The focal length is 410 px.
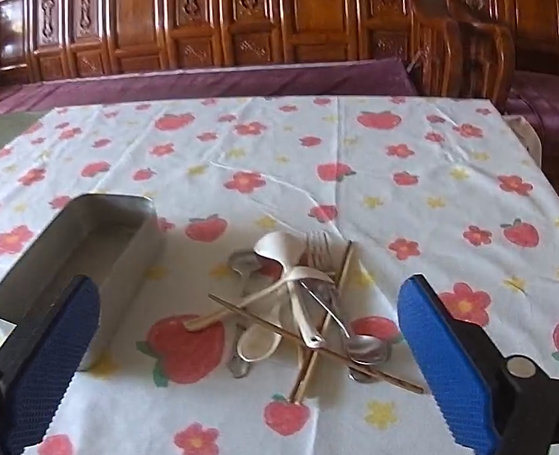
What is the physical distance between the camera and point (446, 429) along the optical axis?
0.902 ft

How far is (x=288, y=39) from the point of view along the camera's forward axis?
1328 mm

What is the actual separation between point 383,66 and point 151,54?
2.848 ft

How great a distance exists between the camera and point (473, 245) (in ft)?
1.421

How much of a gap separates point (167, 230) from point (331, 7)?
1114mm

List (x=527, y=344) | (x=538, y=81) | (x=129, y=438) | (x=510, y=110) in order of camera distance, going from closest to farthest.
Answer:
(x=129, y=438), (x=527, y=344), (x=510, y=110), (x=538, y=81)

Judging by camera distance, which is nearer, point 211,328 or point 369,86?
point 211,328

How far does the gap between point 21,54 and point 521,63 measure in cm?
210.2

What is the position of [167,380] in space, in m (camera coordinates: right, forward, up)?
(-0.093, 0.330, -0.134)

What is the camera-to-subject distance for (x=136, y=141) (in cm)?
69.7

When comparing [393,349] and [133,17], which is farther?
[133,17]

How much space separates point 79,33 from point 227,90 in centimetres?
81.9

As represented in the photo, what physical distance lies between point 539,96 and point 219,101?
0.887m

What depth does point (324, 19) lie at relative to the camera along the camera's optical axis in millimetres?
1279

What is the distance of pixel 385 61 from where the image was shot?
1264mm

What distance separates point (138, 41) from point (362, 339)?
4.825ft

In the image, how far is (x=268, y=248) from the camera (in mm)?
427

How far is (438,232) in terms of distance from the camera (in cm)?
45.7

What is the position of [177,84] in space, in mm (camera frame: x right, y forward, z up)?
(-337, 1275, 470)

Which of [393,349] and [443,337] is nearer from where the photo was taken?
[443,337]

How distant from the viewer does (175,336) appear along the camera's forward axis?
369 mm

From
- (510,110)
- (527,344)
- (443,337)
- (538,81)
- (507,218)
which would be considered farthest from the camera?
(538,81)

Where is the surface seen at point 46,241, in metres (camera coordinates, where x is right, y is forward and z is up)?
(-0.263, 0.417, -0.023)
